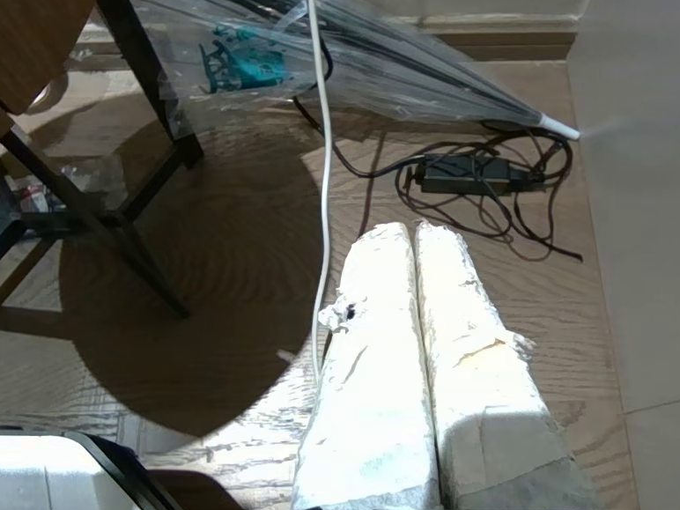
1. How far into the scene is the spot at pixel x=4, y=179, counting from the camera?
747 mm.
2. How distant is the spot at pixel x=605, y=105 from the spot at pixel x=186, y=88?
484 mm.
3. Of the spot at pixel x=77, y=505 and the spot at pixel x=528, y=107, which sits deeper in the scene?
The spot at pixel x=528, y=107.
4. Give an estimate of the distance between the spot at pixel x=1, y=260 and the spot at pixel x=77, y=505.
461 mm.
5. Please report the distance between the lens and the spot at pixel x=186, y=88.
677 mm.
